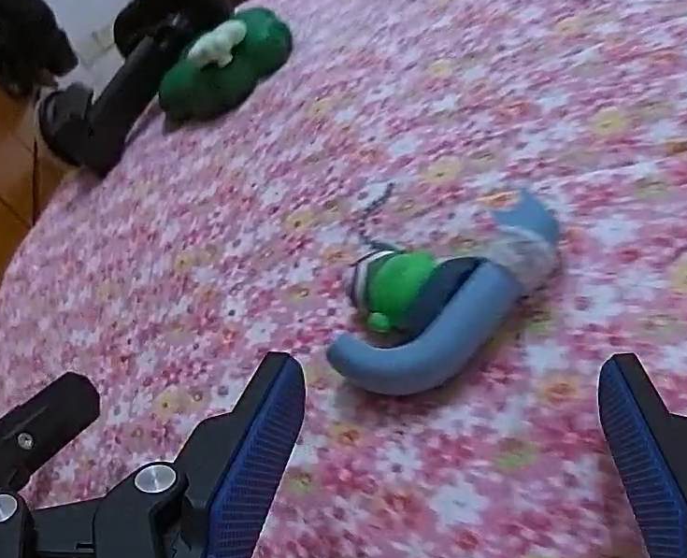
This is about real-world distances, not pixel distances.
Prompt: How far is the spot at column 6, row 211 away from the spot at column 215, row 378? Use a full sentence.
Response: The distance from the spot at column 6, row 211 to the spot at column 215, row 378 is 0.877 m.

Prompt: Please report the distance between the lens and the spot at column 558, row 546. Use a full sentence.
Response: The z-distance from the camera to the spot at column 558, row 546 is 0.114 m.

Prompt: Depth of the spot at column 604, row 264 from the viewer? Use a full sentence.
Response: Measured from the camera, the spot at column 604, row 264 is 0.148 m away.

Prompt: What's the length of the vector from the spot at column 646, row 165 to the spot at column 604, row 264? Use a full sentence.
Response: The segment joining the spot at column 646, row 165 and the spot at column 604, row 264 has a length of 0.039 m.

